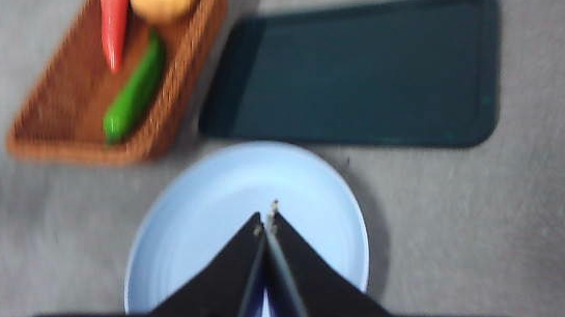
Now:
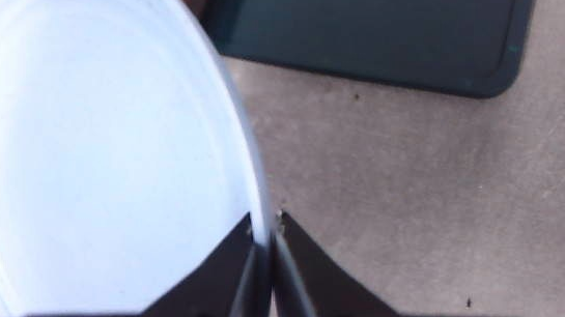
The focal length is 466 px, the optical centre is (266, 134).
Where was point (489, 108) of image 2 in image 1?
[475, 156]
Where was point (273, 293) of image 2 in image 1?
on the gripper
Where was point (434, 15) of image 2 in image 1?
[410, 82]
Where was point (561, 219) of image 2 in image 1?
out of view
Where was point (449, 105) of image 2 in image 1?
[436, 158]
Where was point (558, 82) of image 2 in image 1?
[535, 125]
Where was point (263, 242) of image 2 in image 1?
moved
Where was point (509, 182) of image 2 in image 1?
[506, 224]
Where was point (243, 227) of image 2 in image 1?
on the gripper
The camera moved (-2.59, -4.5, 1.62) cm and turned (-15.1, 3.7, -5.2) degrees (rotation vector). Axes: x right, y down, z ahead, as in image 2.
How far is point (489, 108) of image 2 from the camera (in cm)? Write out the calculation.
Same point in image 1: (475, 156)
Lens distortion: small
With the camera's turn undone = (475, 156) rotated by (15.1, -3.7, 5.2) degrees = (446, 50)
Disparity in y = 50 - 108 = -58 px
Pixels from centre = 50 - 134 = -84 px
Depth = (focal length * move down - pixels from centre * move ahead) / disparity = (466 * (-4.5) - (-84) * 1.62) / (-58) = (-2097 - (-136.08)) / (-58) = -1960.92 / (-58) = 33.8 cm
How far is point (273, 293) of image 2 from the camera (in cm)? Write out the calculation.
Same point in image 1: it moves with the camera, so can't triangulate
Depth ≈ 12.1 cm
